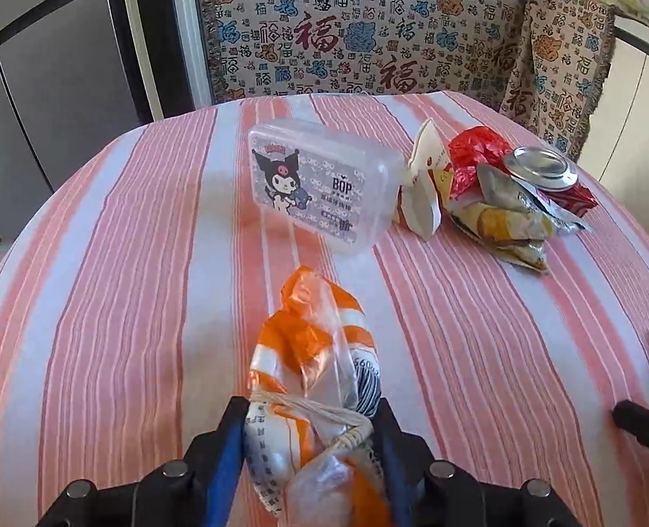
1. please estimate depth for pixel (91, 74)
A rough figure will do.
about 0.64 m
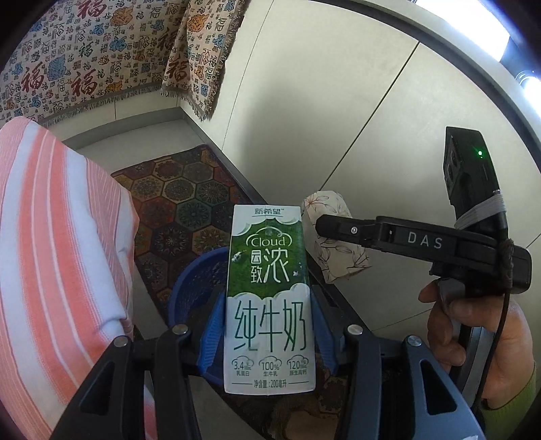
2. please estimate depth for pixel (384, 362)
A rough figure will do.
about 0.06 m
